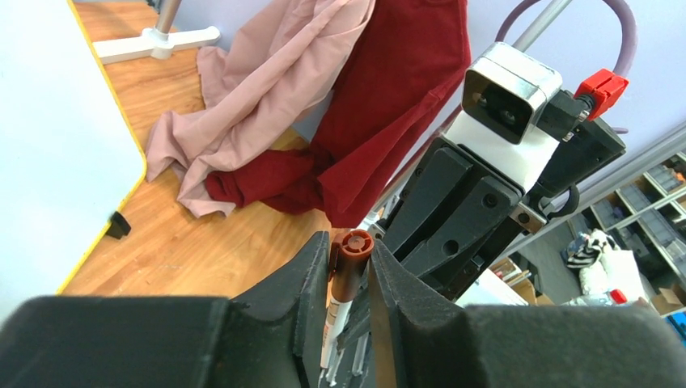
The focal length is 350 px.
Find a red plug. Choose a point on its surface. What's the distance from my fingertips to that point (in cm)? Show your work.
Where the fingertips would meet: pixel (347, 241), depth ≈ 14.9 cm
Red plug: pixel (600, 89), depth ≈ 16.9 cm
Forward = object depth − fingertip depth = 16.9 − 14.9 = 2.0 cm
Right of the fingertips ≈ 12.4 cm
Down from the fingertips ≈ -7.1 cm
Straight-line distance = √(forward² + right² + down²) = √(2.0² + 12.4² + (-7.1)²) = 14.4 cm
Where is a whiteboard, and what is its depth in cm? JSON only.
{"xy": [49, 145], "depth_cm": 31.6}
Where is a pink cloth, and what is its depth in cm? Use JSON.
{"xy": [251, 98], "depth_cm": 42.9}
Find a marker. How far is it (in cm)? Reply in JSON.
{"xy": [351, 259], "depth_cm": 13.2}
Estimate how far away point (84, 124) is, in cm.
35.6
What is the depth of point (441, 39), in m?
0.425
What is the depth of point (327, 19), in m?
0.372
